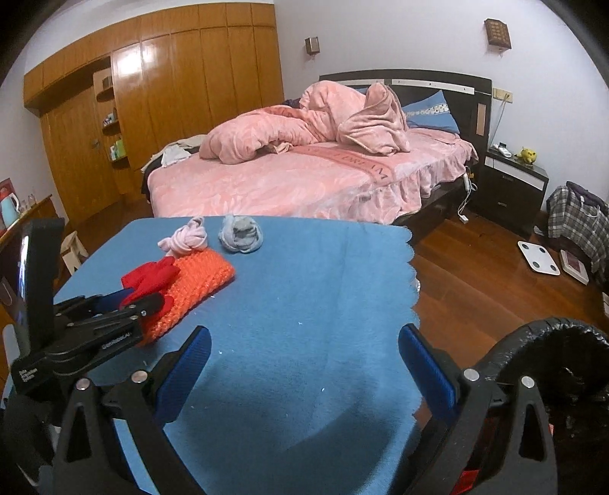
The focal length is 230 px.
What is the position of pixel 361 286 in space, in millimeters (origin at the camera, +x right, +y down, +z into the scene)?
(59, 27, 237)

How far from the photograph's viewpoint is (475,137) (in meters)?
1.24

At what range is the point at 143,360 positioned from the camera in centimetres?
17.4

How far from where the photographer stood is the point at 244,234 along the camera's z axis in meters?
0.28

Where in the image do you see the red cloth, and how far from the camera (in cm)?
[150,278], 21.9 cm

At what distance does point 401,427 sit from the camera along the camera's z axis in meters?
0.13

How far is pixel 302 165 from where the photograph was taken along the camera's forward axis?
767 millimetres

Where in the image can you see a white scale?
[539,257]

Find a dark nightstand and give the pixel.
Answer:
(514, 190)

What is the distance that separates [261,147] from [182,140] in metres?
0.98

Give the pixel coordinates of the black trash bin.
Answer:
(563,343)

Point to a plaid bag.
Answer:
(579,217)

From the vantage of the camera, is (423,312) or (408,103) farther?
(408,103)

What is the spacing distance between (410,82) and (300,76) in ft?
5.57

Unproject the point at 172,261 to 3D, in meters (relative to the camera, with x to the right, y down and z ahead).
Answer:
(-0.157, 0.002, 0.246)

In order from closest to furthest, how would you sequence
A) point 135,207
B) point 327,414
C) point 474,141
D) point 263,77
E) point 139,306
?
point 327,414
point 139,306
point 474,141
point 135,207
point 263,77

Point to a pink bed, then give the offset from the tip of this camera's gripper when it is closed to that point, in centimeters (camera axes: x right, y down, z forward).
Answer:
[305, 179], offset (0.0, -27.4, 53.1)

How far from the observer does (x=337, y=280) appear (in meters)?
0.25

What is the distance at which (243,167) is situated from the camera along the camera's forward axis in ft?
2.68

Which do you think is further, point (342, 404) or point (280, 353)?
point (280, 353)

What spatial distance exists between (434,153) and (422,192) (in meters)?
0.28

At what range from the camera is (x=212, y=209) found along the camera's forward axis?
0.54 meters

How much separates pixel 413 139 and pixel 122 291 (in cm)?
143.4
